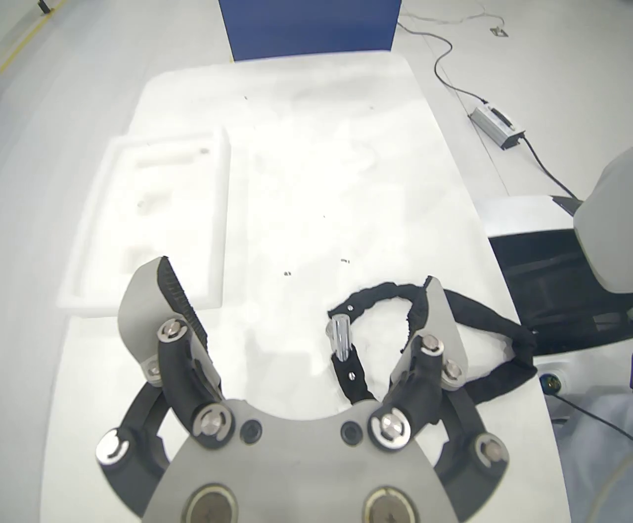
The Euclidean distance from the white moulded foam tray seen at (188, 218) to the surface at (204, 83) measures thirty-eight centimetres.
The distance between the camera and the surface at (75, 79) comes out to one hundred fifty-eight centimetres.
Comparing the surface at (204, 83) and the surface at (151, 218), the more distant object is the surface at (204, 83).
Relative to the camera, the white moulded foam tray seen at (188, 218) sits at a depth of thirty-three centimetres.
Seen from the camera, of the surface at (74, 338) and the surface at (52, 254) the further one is the surface at (52, 254).
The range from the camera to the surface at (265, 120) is forty-four centimetres.
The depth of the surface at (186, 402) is seven centimetres.
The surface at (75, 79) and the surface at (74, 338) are two hundred forty-two centimetres apart.
